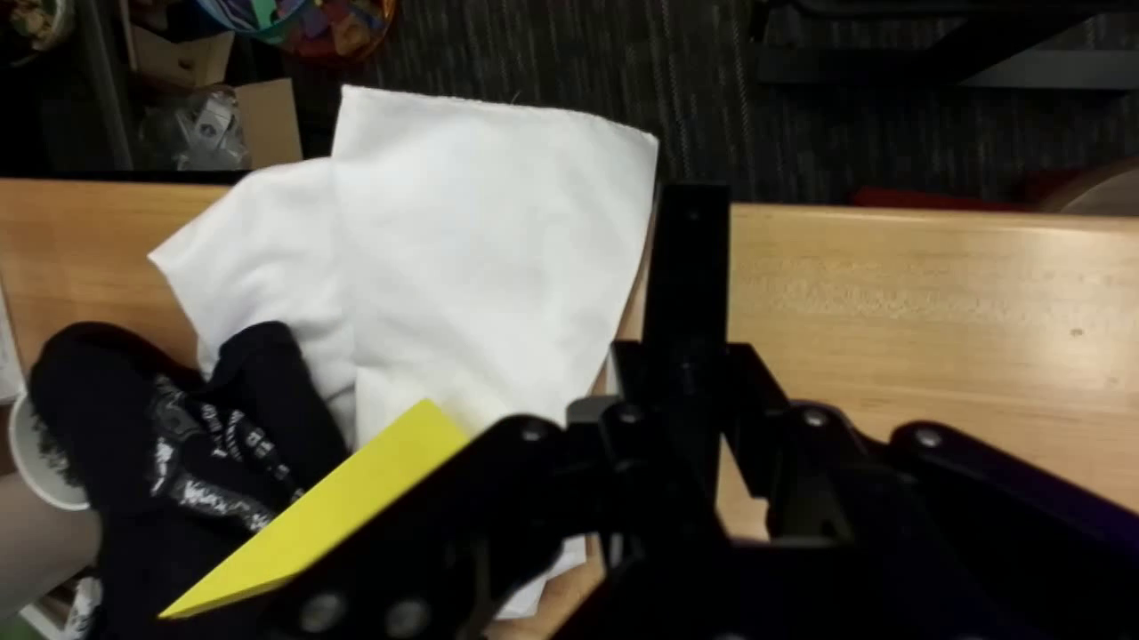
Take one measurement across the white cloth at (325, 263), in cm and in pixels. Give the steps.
Physical span ≈ 26.0 cm
Opposite edges: (160, 245), (627, 298)
Apparent span = √((627 − 160)² + (298 − 245)²) = 470 px
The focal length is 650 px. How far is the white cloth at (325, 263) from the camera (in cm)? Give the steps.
Depth = focal length × physical span / apparent span = 650 × 26.0 / 470 = 36.0 cm
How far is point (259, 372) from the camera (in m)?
0.356
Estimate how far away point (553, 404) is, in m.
0.361
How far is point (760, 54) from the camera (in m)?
1.177
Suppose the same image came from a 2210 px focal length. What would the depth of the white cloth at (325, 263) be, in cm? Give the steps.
Depth = focal length × physical span / apparent span = 2210 × 26.0 / 470 = 122.3 cm
